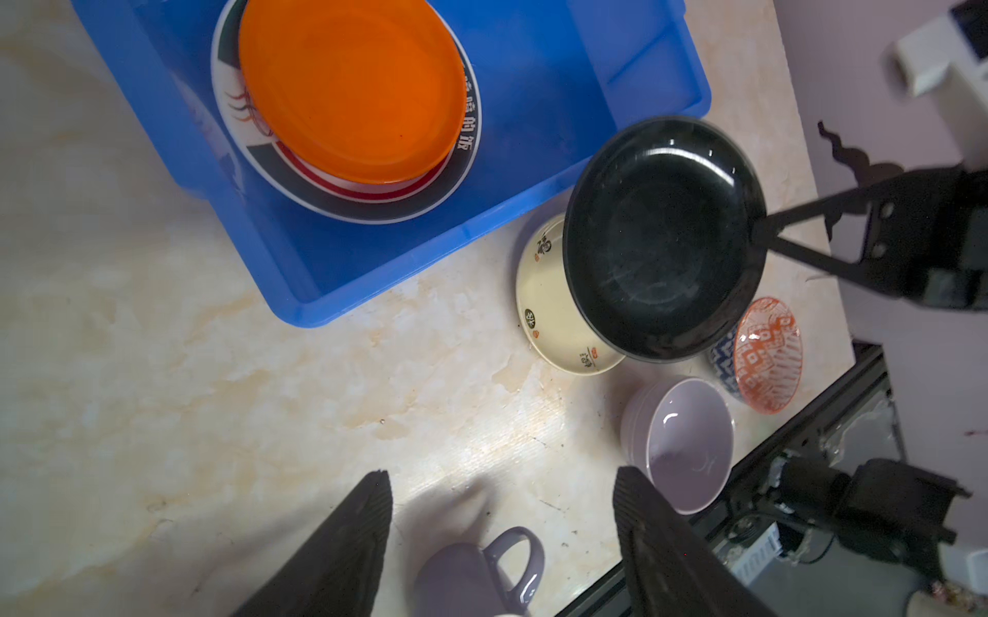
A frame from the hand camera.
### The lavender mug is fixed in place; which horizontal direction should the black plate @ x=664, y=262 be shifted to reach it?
Left

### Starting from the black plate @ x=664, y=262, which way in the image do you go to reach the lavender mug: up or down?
Down

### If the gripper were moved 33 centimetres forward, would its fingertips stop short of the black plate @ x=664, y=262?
No

